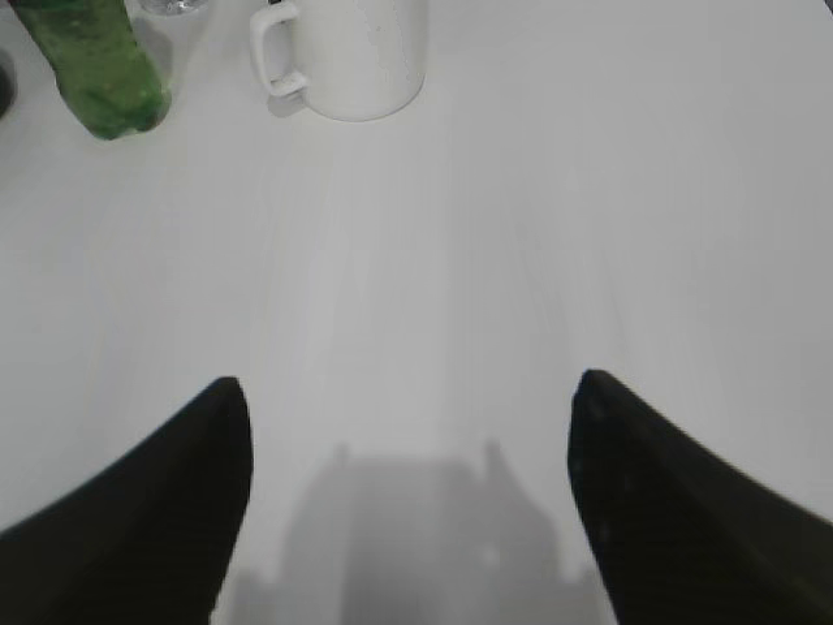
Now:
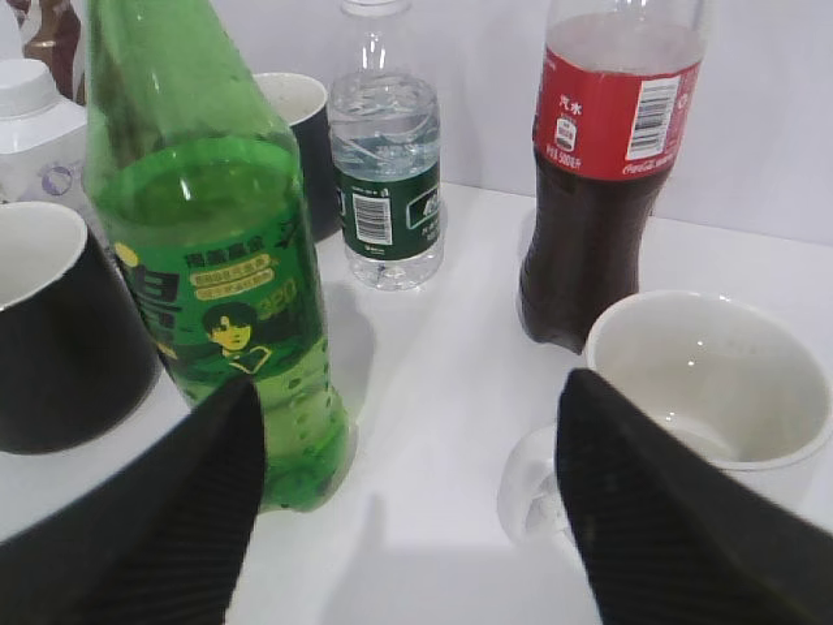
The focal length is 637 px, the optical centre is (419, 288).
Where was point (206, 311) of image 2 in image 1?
out of view
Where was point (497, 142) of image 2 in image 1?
out of view
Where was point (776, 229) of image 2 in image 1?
out of view
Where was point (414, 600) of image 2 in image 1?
[224, 154]
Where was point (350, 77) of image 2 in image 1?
out of view
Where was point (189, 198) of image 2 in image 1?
out of view
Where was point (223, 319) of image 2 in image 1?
out of view
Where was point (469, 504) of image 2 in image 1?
[250, 109]
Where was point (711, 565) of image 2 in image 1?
on the gripper
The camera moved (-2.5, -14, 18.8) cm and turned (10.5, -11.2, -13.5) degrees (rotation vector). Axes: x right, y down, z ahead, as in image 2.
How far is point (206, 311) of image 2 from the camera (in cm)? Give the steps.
In image 1: out of view, so can't triangulate
Depth by eye ≈ 18.4 cm
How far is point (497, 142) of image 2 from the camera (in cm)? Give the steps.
In image 1: out of view, so can't triangulate
Depth by eye ≈ 42.7 cm
